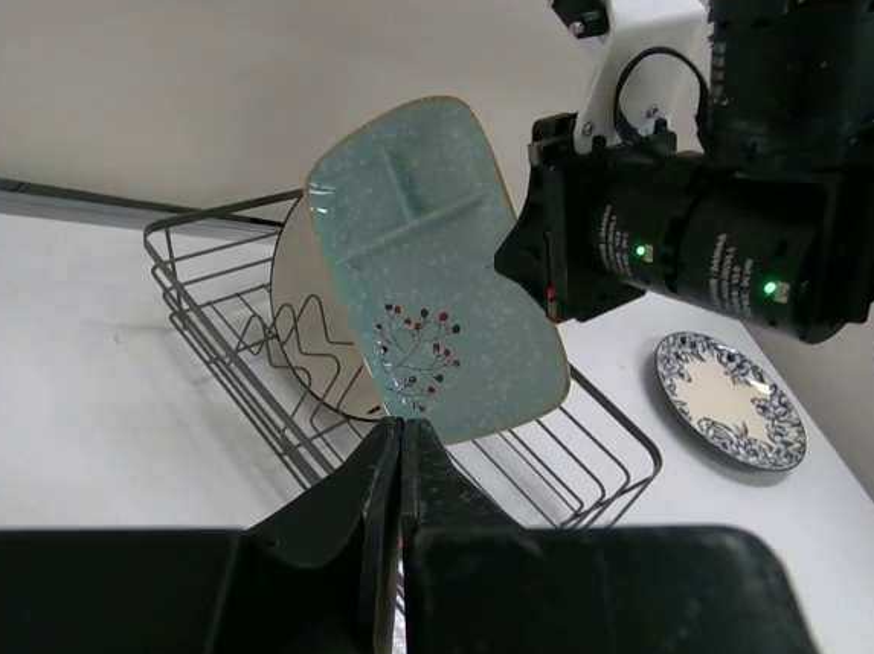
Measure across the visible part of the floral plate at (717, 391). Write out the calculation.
Real size ≈ 21.8 cm
Edge pixels: (663, 339), (799, 464)
Size in pixels = √((799 - 663)² + (464 - 339)²) = 185 px
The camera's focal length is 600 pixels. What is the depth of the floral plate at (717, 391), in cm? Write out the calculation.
Distance from the camera = focal length · real size / size in pixels = 600 · 21.8 / 185 = 70.7 cm
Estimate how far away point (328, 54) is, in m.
0.577
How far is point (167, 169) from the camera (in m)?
0.624
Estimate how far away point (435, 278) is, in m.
0.400
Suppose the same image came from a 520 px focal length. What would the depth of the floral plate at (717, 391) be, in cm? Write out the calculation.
Distance from the camera = focal length · real size / size in pixels = 520 · 21.8 / 185 = 61.3 cm
